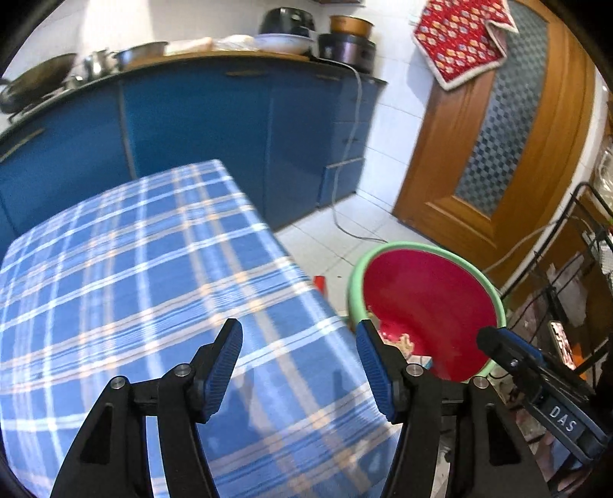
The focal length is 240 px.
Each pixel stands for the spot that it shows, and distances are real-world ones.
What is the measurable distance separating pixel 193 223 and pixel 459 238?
133.8 cm

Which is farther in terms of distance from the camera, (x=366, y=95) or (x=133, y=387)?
(x=366, y=95)

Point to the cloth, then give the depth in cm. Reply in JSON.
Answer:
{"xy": [134, 287], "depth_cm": 20.9}

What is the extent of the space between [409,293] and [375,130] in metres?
1.160

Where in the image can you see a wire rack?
(560,222)

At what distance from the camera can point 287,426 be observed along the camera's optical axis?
14.4cm

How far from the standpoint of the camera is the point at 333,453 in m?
0.130

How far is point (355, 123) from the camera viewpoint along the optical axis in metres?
1.065

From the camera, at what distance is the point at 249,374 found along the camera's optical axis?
6.67 inches

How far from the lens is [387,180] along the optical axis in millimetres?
1331

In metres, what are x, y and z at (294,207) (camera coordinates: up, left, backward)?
(0.264, 0.037, -1.129)

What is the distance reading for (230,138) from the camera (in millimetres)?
642

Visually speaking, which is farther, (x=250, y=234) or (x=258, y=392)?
(x=250, y=234)

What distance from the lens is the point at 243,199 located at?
1.108ft

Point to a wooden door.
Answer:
[498,146]

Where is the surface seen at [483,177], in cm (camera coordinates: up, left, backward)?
(42.4, -91.8, -87.9)

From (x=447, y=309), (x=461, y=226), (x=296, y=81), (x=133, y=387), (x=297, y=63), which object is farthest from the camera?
(x=461, y=226)

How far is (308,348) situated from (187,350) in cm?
10.4

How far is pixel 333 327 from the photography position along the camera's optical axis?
0.677 ft

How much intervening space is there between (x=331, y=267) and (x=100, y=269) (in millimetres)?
906
